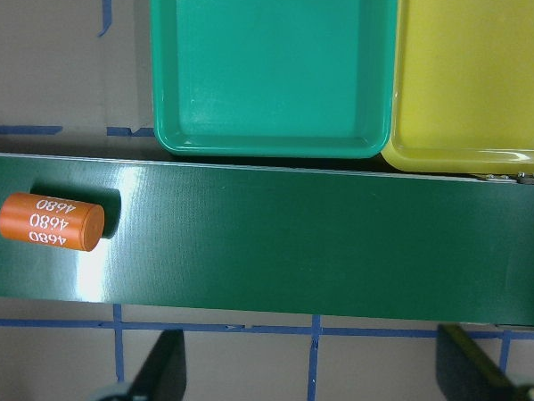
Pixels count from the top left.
The orange cylinder at (32, 218) sits 0.337 m from the gripper's fingertips.
